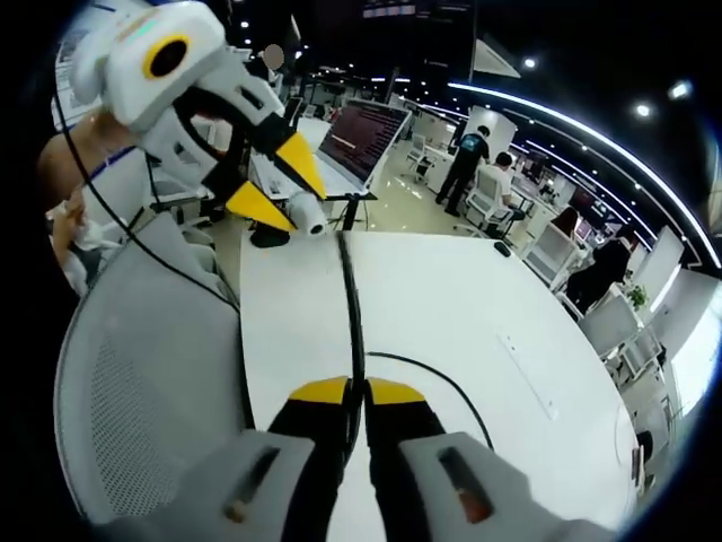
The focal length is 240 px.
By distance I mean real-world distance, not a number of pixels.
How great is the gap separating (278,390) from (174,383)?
16.6 centimetres

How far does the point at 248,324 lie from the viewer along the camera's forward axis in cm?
37.9

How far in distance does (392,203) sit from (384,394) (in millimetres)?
3165

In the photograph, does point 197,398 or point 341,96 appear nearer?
point 197,398

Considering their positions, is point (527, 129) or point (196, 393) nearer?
point (196, 393)

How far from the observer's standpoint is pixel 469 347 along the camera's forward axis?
0.47 metres

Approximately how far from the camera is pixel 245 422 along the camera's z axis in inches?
10.32

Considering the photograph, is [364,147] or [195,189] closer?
[195,189]

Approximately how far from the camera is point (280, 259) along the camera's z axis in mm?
530

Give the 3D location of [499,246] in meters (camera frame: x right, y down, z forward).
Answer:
(0.638, -0.118, 0.953)

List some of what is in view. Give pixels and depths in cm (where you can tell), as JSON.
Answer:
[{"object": "cable", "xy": [350, 305]}, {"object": "gland", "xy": [311, 218], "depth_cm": 13.3}]

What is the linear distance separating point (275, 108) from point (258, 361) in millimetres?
344

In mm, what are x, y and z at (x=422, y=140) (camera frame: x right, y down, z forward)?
(1162, -2450, 3832)

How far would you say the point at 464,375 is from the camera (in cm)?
41.1

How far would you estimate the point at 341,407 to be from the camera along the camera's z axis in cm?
7.8

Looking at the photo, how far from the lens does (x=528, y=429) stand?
1.050 ft

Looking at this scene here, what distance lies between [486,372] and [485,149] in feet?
11.26

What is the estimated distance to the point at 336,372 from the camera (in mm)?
360
